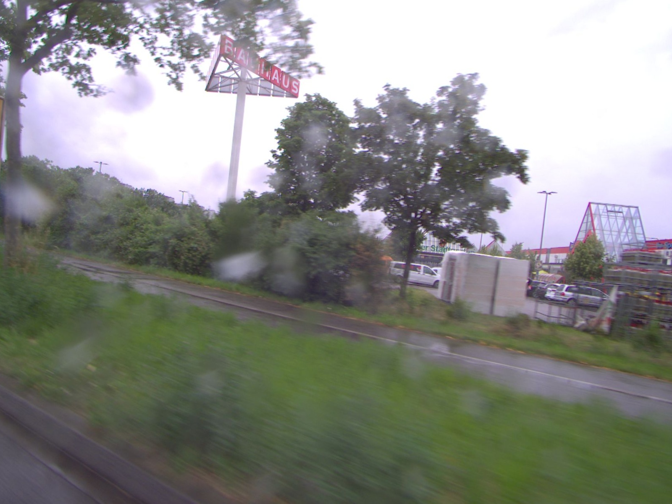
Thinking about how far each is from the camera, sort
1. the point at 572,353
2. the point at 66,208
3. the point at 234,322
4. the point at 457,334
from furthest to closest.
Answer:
the point at 66,208 > the point at 457,334 > the point at 572,353 > the point at 234,322

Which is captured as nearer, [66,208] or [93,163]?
[93,163]

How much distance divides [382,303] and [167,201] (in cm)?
5723

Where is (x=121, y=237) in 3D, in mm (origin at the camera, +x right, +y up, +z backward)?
(-9545, 618, -18382)

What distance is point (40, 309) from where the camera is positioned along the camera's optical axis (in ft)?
17.7

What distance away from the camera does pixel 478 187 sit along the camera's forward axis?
44.8 feet

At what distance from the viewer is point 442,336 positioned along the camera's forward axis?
9396 millimetres

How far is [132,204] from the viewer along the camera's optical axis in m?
20.3

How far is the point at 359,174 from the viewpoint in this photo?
14.9 metres

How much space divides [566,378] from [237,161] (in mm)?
42238

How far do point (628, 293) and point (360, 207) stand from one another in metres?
10.6

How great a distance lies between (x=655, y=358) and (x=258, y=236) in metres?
11.0

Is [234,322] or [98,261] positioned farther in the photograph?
[98,261]

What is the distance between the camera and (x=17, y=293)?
16.9ft

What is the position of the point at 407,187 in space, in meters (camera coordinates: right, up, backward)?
(2.68, 2.33, -15.65)

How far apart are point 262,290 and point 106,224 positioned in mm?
11176

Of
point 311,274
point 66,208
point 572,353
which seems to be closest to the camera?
point 572,353

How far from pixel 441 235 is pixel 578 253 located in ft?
92.0

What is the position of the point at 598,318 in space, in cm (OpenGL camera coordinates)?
(924, -227, -1465)

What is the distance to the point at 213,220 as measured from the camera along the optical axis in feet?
55.5

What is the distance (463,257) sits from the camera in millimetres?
20264

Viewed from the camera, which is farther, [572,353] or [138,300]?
[572,353]

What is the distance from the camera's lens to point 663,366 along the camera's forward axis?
27.2 ft
